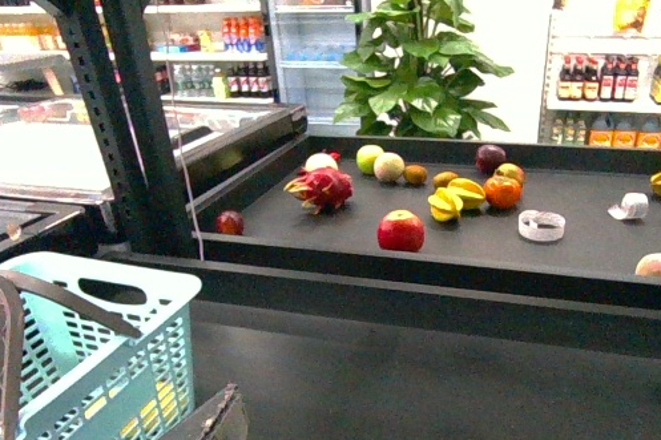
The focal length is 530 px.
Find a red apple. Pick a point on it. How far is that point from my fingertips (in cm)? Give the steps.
Where the fingertips would meet: at (449, 398), depth ~ 10.0 cm
Red apple: at (400, 229), depth ~ 106.5 cm
Forward = object depth - fingertip depth = 106.5 - 10.0 = 96.5 cm
Right of the fingertips ~ -2.2 cm
Down from the fingertips ~ -12.3 cm
Total distance = sqrt(forward**2 + right**2 + down**2) = sqrt(96.5**2 + (-2.2)**2 + (-12.3)**2) = 97.3 cm
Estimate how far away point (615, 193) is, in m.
1.339
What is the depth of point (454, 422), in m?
0.674
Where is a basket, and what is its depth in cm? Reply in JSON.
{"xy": [103, 391], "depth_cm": 49.3}
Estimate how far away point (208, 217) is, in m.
1.172
